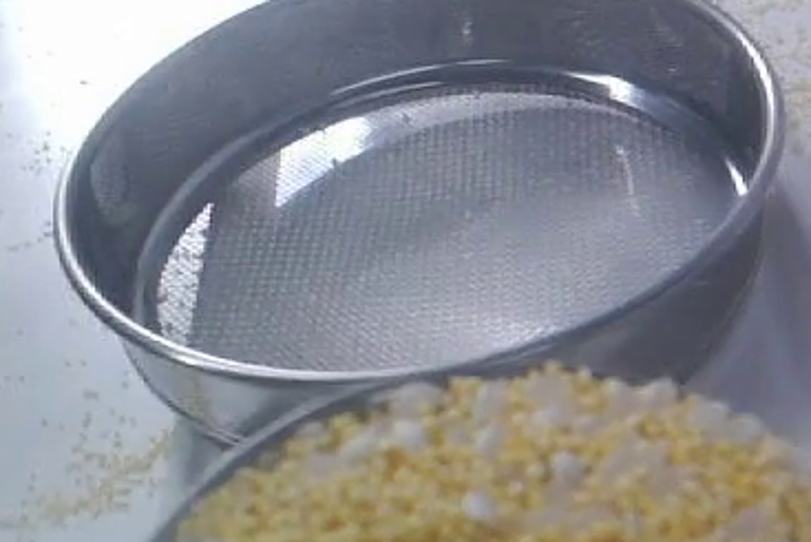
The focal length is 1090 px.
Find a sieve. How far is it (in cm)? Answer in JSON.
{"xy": [440, 162], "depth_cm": 40.2}
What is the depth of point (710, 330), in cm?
29.4
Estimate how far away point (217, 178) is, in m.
0.40
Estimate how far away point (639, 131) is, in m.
0.39
